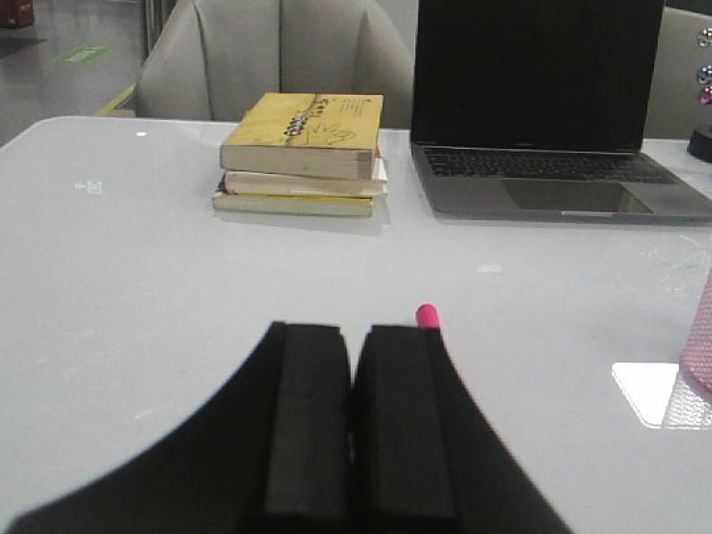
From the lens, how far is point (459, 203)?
25.32 inches

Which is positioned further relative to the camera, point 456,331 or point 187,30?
point 187,30

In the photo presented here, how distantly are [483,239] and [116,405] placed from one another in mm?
349

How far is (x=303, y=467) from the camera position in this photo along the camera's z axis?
3.08 inches

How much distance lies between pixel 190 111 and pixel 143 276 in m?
0.632

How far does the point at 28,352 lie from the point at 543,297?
14.34 inches

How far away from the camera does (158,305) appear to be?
0.467m

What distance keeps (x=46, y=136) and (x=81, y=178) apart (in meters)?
0.160

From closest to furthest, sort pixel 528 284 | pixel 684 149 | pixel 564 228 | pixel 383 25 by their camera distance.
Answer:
pixel 528 284 → pixel 564 228 → pixel 684 149 → pixel 383 25

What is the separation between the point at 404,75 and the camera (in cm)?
106.6

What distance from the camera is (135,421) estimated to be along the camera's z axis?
364 millimetres

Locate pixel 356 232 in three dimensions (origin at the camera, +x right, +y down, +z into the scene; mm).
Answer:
(1, -31, 590)

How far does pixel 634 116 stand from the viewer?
816 millimetres

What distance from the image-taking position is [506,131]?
0.813 m

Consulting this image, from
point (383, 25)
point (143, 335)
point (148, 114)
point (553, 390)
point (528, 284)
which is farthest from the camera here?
point (383, 25)

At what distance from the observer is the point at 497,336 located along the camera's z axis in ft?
1.493

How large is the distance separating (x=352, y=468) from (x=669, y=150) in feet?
3.002

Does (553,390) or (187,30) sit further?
(187,30)

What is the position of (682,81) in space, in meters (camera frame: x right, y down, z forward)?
(0.547, -0.312, 1.076)

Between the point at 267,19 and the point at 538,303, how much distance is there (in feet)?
2.674

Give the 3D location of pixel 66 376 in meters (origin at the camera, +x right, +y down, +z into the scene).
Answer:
(-0.173, 0.065, 0.394)

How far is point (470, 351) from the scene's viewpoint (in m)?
0.438

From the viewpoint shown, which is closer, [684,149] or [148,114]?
[684,149]
